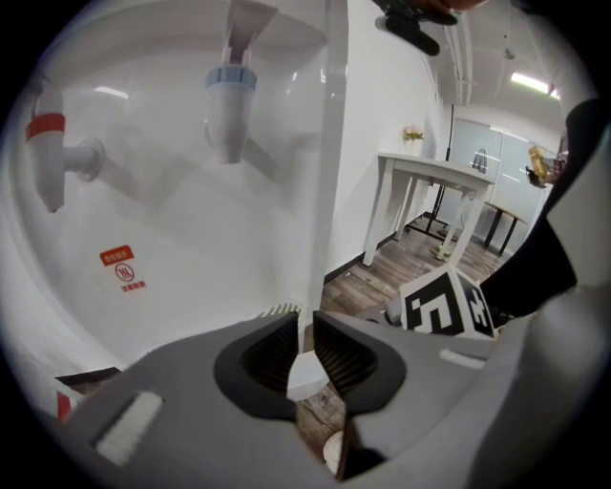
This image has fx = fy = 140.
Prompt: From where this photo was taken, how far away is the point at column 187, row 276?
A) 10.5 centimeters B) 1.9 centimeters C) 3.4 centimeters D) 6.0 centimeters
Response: A

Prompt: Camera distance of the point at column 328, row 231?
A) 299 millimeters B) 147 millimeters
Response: B

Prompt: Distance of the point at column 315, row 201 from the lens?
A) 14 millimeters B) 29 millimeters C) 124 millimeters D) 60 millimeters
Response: C

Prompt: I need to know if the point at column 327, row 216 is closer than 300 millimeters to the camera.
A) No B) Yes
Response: B

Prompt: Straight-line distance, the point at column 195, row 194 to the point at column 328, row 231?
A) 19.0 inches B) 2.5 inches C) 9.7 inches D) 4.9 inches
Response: D

